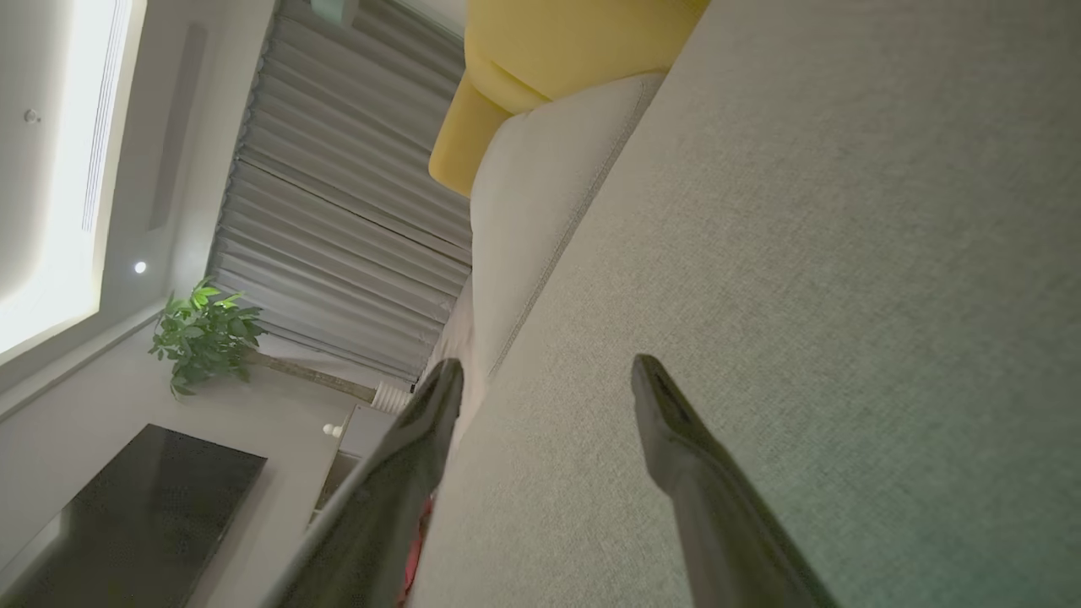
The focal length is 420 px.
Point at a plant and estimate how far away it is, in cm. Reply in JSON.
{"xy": [203, 333], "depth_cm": 293.2}
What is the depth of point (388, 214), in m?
3.659
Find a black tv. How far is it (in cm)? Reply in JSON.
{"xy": [127, 507], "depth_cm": 207.6}
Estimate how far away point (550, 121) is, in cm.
95.1
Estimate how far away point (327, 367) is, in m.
3.939
